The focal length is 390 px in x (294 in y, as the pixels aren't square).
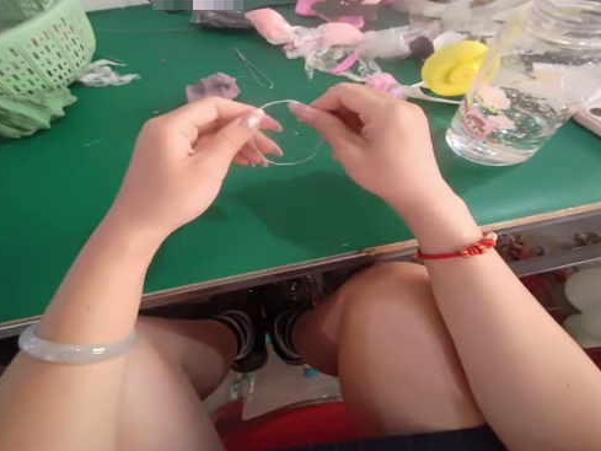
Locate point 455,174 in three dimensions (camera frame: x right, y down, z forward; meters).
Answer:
(0.149, -0.066, 0.364)

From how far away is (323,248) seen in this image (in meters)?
0.331

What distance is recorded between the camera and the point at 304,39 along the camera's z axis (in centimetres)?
41.3

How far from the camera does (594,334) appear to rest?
0.815 metres

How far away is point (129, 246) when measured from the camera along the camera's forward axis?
0.216 meters

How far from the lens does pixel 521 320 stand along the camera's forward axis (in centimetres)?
24.3

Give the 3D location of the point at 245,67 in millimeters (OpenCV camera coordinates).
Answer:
(-64, -243, 424)

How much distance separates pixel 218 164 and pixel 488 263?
18.5 centimetres

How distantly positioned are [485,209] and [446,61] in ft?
0.612

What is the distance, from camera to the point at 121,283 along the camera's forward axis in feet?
0.727

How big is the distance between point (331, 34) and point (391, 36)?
75 mm

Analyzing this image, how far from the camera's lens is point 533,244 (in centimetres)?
108.9

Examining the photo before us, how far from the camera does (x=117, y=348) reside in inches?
9.20

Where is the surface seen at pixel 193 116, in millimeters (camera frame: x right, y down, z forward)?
(-64, -87, 223)

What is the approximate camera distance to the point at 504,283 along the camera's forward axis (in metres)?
0.248

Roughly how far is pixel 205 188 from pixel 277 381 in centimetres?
87.6

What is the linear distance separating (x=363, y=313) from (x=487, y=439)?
0.386ft
